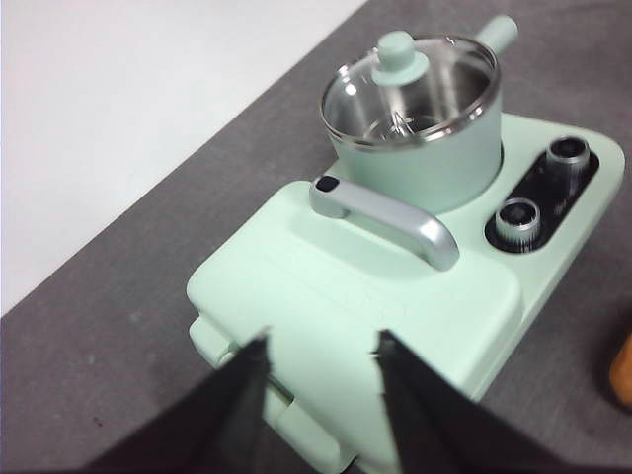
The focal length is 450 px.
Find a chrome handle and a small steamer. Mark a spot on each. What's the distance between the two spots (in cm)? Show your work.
Chrome handle: pixel (389, 217), depth ≈ 33.6 cm
Small steamer: pixel (420, 148), depth ≈ 35.6 cm
Offset in the image plane ≈ 6.2 cm
Depth offset = 35.6 - 33.6 = 2.0 cm
Straight-line distance = √(offset in the image plane² + depth offset²) = √(6.2² + 2.0²) = 6.5 cm
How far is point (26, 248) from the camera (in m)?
0.604
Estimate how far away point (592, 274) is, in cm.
38.8
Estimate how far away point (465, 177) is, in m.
0.387
